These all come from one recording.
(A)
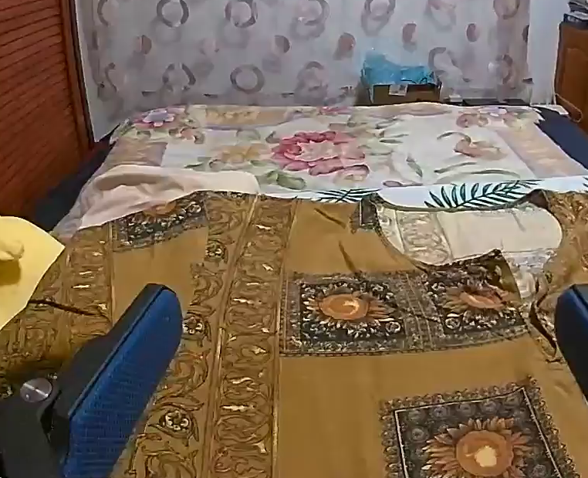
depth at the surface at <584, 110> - 186.6 centimeters
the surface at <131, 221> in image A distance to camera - 40.1 centimeters
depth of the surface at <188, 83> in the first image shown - 208.7 centimeters
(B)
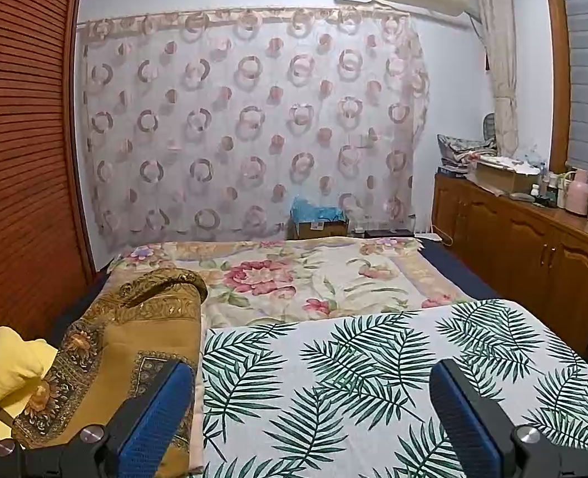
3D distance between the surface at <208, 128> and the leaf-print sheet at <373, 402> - 193.1 centimeters
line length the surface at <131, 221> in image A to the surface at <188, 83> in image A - 185.5 centimeters
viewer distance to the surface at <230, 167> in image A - 119.4 centimeters
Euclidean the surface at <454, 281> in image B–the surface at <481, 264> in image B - 78.6 centimeters
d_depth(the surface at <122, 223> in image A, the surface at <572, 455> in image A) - 18.3 centimeters
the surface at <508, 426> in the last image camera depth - 6.5 centimeters
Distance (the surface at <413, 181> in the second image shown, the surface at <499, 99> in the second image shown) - 86.1 centimeters
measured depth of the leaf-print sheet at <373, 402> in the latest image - 32.5 centimeters
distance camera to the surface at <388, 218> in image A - 44.6 centimeters
